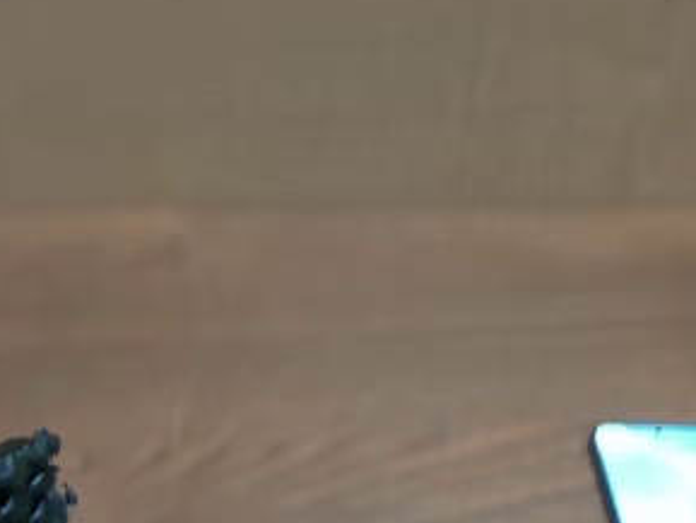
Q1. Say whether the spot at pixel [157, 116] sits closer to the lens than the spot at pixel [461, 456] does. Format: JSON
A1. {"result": false}

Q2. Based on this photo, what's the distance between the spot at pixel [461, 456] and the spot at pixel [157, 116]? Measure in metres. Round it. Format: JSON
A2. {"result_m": 0.34}

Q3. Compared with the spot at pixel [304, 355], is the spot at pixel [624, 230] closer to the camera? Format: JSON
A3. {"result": false}

